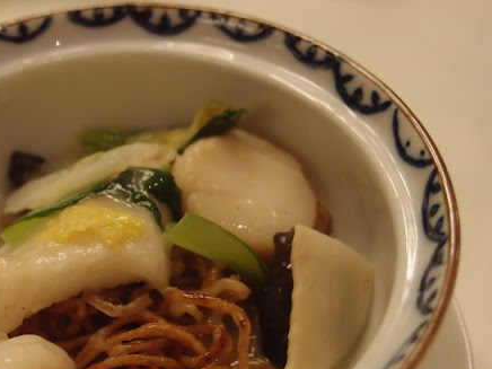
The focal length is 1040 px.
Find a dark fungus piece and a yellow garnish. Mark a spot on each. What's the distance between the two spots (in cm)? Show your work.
Dark fungus piece: pixel (277, 301), depth ≈ 20.8 cm
Yellow garnish: pixel (94, 226), depth ≈ 21.0 cm
Gap in the image plane ≈ 4.0 cm
Depth gap = 21.0 − 20.8 = 0.2 cm
Straight-line distance = √(gap in the image plane² + depth gap²) = √(4.0² + 0.2²) = 4.0 cm
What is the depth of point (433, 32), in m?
0.313
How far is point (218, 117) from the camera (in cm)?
23.4
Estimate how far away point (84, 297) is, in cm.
21.4
